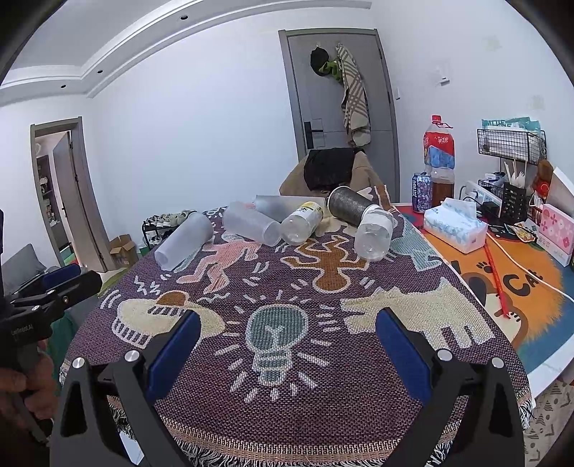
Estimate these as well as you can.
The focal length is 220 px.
**Question:** Ranking the point at (290, 64) and the point at (339, 395) by distance from the camera, which comes out farther?
**Answer:** the point at (290, 64)

**Question:** How much distance separates the camera from the point at (343, 68)?
**Answer:** 1.3m

**Question:** At what distance from the camera does the point at (440, 208) appear?
**Answer:** 0.4m

**Question:** does the point at (268, 146) sit further than 3m away from the lens
**Answer:** no

**Question:** How far from the point at (268, 146) is the point at (268, 218)?
**Answer:** 1.5m

**Question:** Is the point at (140, 175) in excess of 1.5m from the lens?
**Answer:** yes

